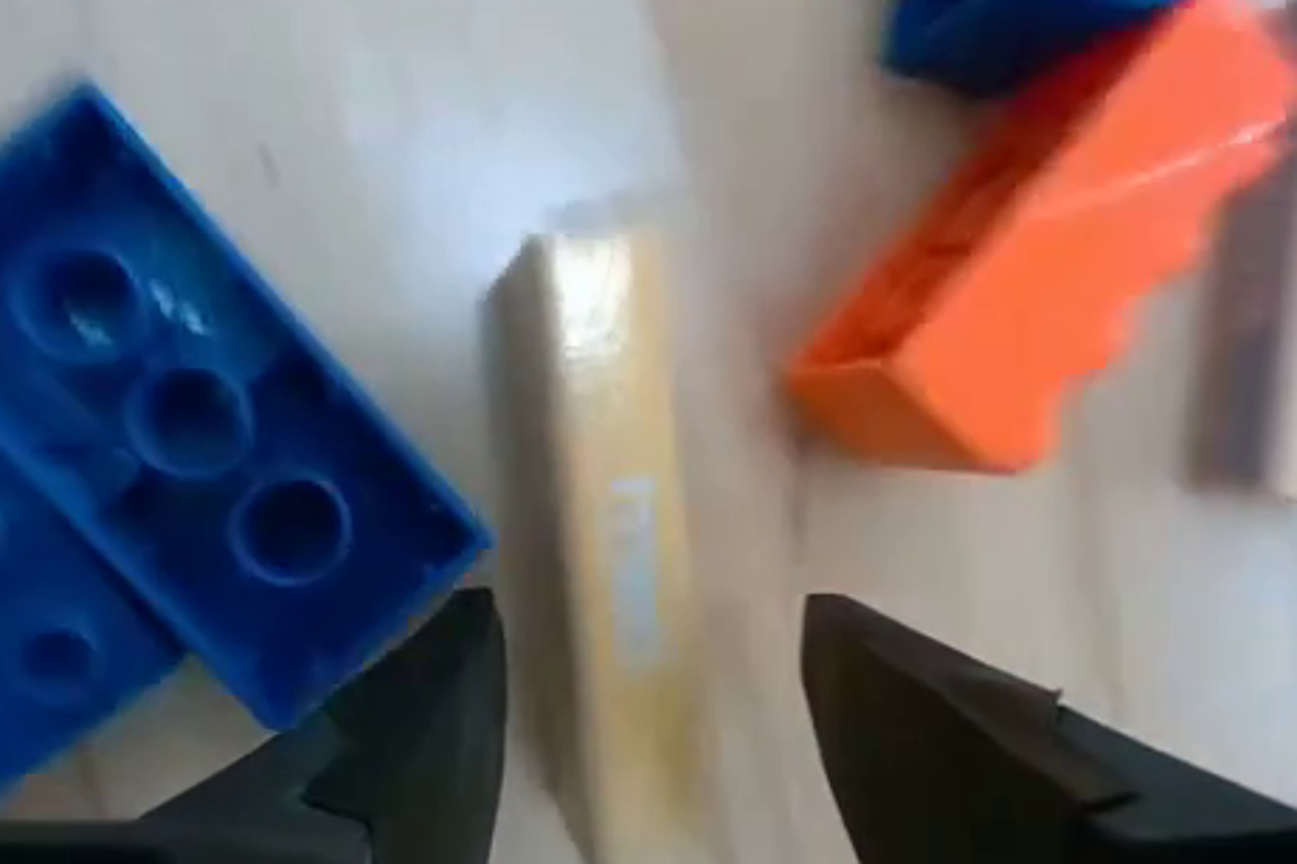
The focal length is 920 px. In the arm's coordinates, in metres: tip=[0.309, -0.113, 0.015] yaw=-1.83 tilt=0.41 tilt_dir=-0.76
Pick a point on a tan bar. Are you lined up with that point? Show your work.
Tan bar: at (609, 553)
Going straight down, the gripper lands at: (668, 629)
Error right in the image ≈ -0.008 m
Error up in the image ≈ 0.009 m
Image right, in the arm's axes = (cos(yaw), sin(yaw)) = (cos(-1.83), sin(-1.83)) = (-0.256, -0.967)
Image up, in the arm's axes = (-sin(yaw), cos(yaw)) = (0.967, -0.256)
Move = error right * image right + error up * image up = -0.008 * (-0.256, -0.967) + 0.009 * (0.967, -0.256) = (0.011, 0.005) m
Goal = tip + move = (0.309, -0.113) + (0.011, 0.005) = (0.320, -0.108) m
Distance to move = sqrt(0.011^2 + 0.005^2) = 0.012 m
Lined up (within 0.02 m)? 0.012 < 0.02, so yes
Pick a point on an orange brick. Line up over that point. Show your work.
Orange brick: at (1048, 218)
Going straight down, the gripper lands at: (668, 629)
Error right in the image ≈ 0.043 m
Error up in the image ≈ 0.049 m
Image right, in the arm's axes = (cos(yaw), sin(yaw)) = (cos(-1.83), sin(-1.83)) = (-0.256, -0.967)
Image up, in the arm's axes = (-sin(yaw), cos(yaw)) = (0.967, -0.256)
Move = error right * image right + error up * image up = 0.043 * (-0.256, -0.967) + 0.049 * (0.967, -0.256) = (0.036, -0.054) m
Goal = tip + move = (0.309, -0.113) + (0.036, -0.054) = (0.345, -0.167) m
Distance to move = sqrt(0.036^2 + (-0.054)^2) = 0.065 m
Lined up before the move (within 0.02 m)? 0.065 >= 0.02, so no
